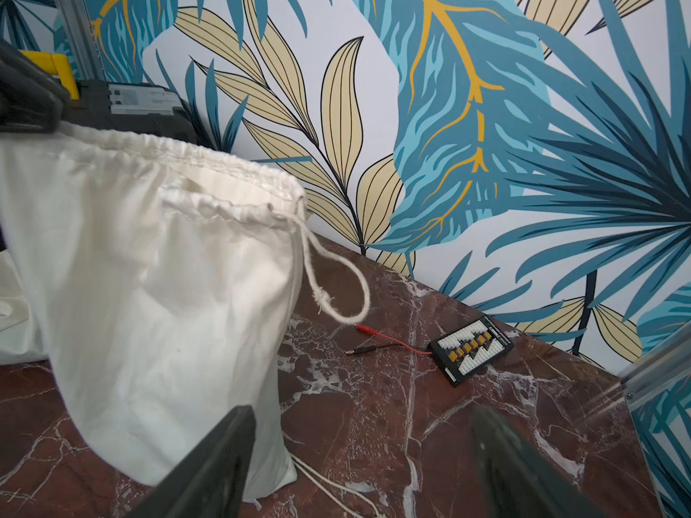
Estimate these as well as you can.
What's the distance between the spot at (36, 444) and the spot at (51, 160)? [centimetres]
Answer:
Looks like 33.1 cm.
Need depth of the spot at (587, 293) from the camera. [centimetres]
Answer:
Estimated at 47.4 cm.
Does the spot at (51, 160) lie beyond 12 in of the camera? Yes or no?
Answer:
no
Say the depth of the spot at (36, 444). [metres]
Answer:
About 0.313 m from the camera.
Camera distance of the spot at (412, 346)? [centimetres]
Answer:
46.7 cm from the camera.
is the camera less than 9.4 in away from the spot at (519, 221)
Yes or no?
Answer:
no
